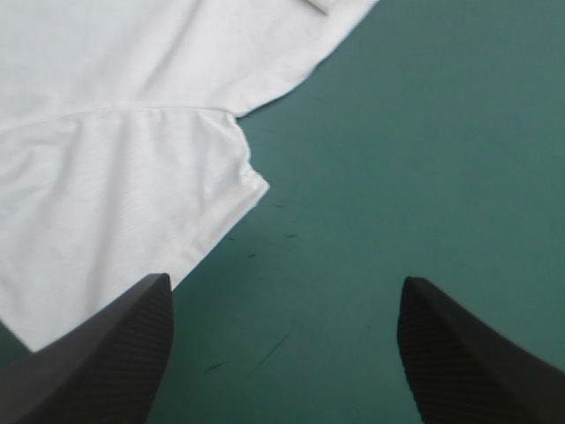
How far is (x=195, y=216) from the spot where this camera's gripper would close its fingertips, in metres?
0.190

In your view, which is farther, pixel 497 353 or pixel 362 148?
pixel 362 148

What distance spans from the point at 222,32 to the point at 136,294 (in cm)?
24.6

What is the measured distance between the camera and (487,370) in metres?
0.076

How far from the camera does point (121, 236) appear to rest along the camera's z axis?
0.291 meters

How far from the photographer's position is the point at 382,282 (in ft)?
1.067

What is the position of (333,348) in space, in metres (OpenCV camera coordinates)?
(0.037, 0.113, 0.315)

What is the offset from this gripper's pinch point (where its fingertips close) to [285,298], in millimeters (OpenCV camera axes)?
(2, 44, 188)

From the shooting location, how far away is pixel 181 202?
300mm

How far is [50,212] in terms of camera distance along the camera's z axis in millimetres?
283

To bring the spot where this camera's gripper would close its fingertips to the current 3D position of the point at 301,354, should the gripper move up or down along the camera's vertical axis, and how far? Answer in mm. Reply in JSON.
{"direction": "down", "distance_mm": 84}

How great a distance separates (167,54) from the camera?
0.301 metres

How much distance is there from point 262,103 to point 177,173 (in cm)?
7.8

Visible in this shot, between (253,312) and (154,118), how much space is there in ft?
0.492

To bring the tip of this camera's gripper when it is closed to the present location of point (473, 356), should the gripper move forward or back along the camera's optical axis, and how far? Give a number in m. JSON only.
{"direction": "back", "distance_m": 0.041}

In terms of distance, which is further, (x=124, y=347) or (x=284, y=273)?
(x=284, y=273)

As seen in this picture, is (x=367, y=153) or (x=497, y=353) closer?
(x=497, y=353)

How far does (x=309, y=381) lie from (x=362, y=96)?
212 millimetres

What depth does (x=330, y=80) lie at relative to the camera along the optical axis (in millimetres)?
328

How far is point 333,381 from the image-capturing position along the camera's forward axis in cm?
31.3

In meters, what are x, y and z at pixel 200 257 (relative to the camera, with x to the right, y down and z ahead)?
(-0.056, 0.046, 0.301)

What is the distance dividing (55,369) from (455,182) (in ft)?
1.063

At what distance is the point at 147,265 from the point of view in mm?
294

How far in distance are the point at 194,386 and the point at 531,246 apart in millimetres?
280

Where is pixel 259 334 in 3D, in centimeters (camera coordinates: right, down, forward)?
(-1.5, 10.0, 30.6)
